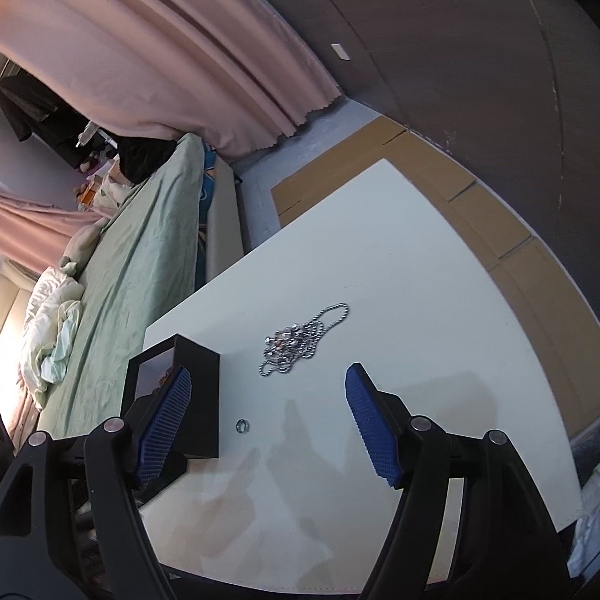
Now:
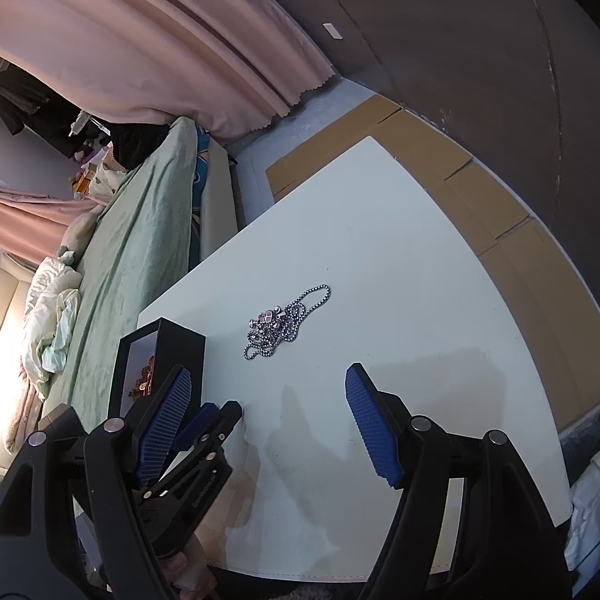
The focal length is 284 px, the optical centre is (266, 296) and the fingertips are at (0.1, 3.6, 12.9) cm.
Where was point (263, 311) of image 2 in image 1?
[280, 329]
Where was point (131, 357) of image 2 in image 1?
[141, 375]
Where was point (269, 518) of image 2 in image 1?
[271, 532]
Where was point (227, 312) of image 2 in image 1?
[242, 329]
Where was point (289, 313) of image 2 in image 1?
[307, 331]
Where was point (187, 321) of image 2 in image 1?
[202, 338]
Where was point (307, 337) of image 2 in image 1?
[325, 354]
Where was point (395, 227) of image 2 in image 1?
[411, 247]
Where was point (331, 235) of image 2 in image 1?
[348, 254]
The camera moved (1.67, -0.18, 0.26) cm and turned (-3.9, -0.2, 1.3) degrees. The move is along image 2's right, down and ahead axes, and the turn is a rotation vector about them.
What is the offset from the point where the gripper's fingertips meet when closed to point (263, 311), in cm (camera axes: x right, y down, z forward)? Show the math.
Same point in image 1: (280, 329)
Lens distortion: small
Without the rotation = (280, 329) rotated by (3.9, 0.2, -1.3) degrees = (281, 309)
Parallax in x = 281 − 263 = 18 px
Pixels from centre = 281 − 266 = 15 px
Depth = (focal length × move right − pixels from centre × move ahead) ÷ parallax = (284 × 1.67 − 15 × 0.26) ÷ 18 = (474.28 − 3.9) ÷ 18 = 470.38 ÷ 18 = 26.1 cm
Right of the camera = (x − centre x) × depth ÷ focal length = (263 − 266) × 26.1 ÷ 284 = -0.3 cm
Down from the camera = (y − centre y) × depth ÷ focal length = (311 − 296) × 26.1 ÷ 284 = 1.4 cm
Offset = (right, down, depth) − fingertips = (-0.3, 1.4, 26.1) − (0.1, 3.6, 12.9) = (-0.4, -2.2, 13.2) cm
Between the fingers? no
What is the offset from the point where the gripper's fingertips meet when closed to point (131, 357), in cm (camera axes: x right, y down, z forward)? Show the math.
Same point in image 1: (141, 375)
Lens distortion: too large to triangulate
Depth by eye ≈ 32.1 cm
Right of the camera ≈ -16.8 cm
Down from the camera ≈ 7.6 cm
Offset = (right, down, depth) − fingertips = (-16.8, 7.6, 32.1) − (0.1, 3.6, 12.9) = (-16.9, 4.0, 19.2) cm
Between the fingers? no
